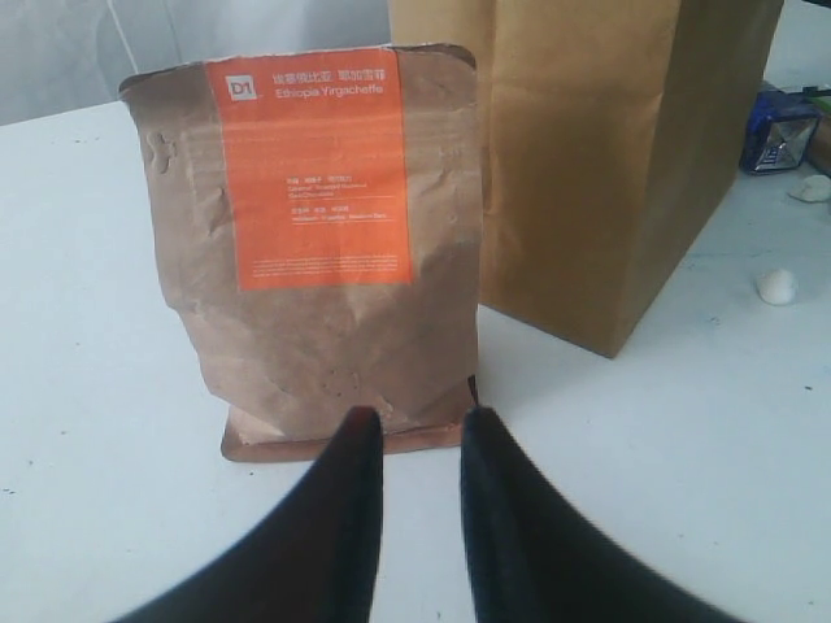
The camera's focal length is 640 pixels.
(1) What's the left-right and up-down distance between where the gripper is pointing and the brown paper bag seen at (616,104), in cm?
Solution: Approximately 7.7 cm right and 4.9 cm up.
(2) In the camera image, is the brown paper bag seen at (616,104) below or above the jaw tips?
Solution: The brown paper bag seen at (616,104) appears above the jaw tips in the camera image.
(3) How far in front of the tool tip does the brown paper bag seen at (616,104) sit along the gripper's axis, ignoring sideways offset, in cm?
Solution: Something like 16.0 cm.
